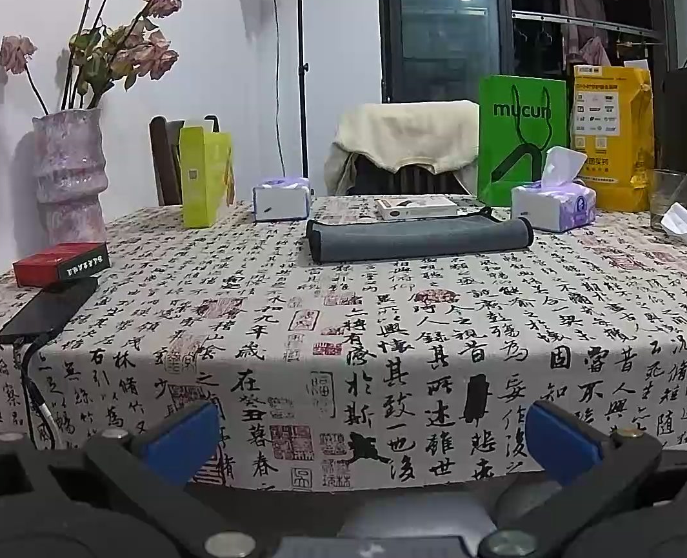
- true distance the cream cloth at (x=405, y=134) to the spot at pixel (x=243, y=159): 651 mm
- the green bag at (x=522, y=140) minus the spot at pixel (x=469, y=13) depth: -1287 mm
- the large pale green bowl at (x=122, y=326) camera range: no large pale green bowl visible
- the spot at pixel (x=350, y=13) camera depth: 2094 mm
